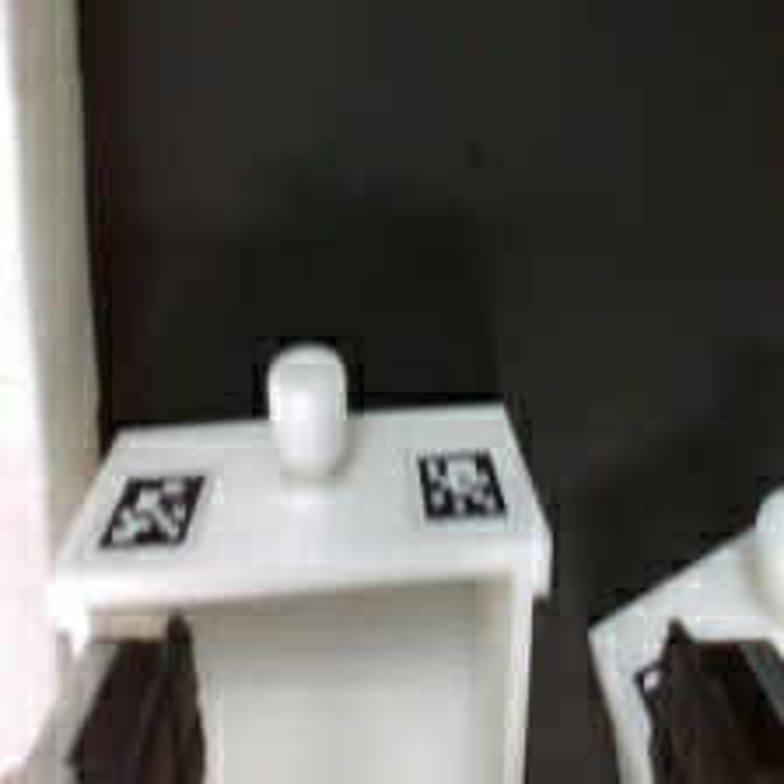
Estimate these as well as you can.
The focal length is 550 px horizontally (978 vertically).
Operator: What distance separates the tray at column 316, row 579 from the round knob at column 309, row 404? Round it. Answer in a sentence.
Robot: It comes to 2 centimetres.
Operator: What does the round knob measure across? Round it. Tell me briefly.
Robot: The round knob: about 2 centimetres.
